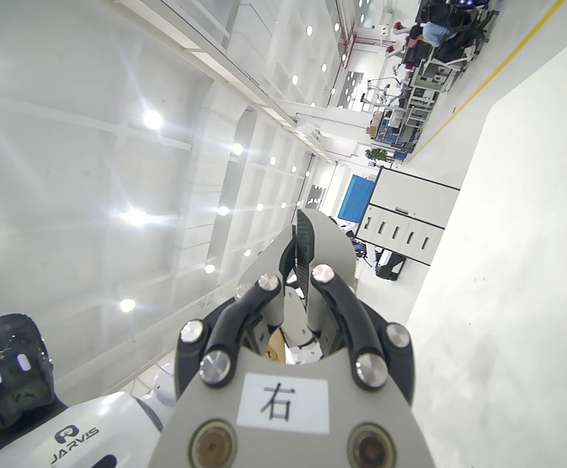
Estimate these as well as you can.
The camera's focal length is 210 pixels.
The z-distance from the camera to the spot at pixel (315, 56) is 575.3 centimetres.
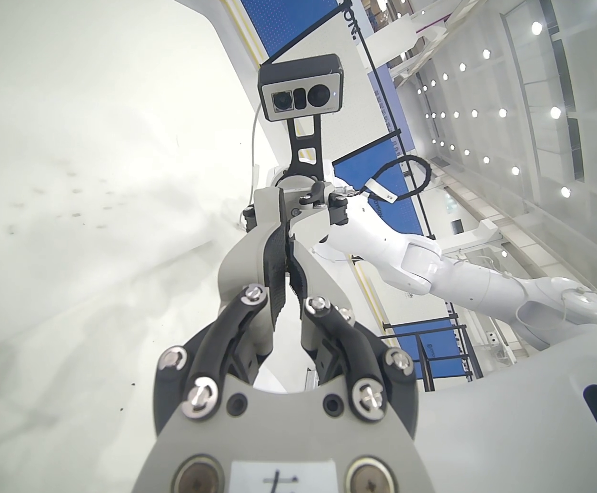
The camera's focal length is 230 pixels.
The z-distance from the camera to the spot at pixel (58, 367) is 16.0 centimetres.
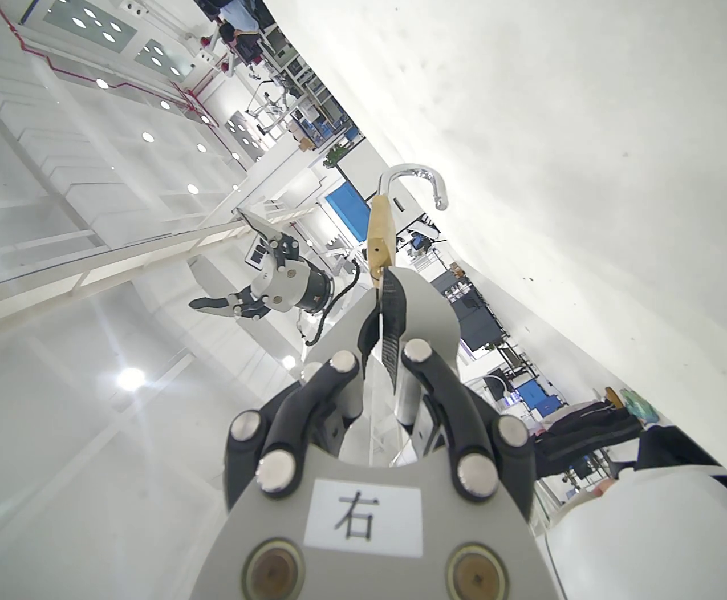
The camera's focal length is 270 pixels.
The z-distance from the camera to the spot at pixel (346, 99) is 39.8 centimetres.
